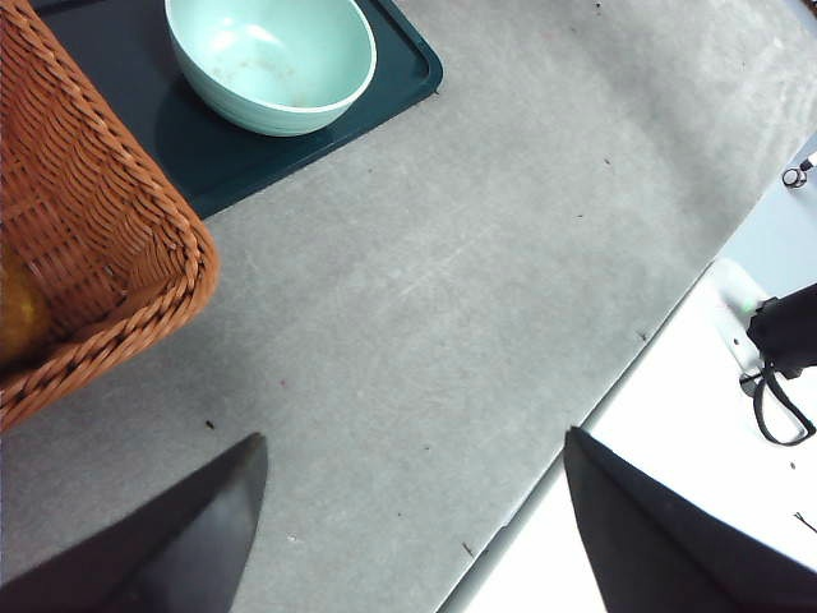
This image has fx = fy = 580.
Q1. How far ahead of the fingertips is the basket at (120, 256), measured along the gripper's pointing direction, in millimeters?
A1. 175 millimeters

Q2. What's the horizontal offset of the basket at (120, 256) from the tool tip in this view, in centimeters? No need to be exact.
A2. left: 15 centimeters

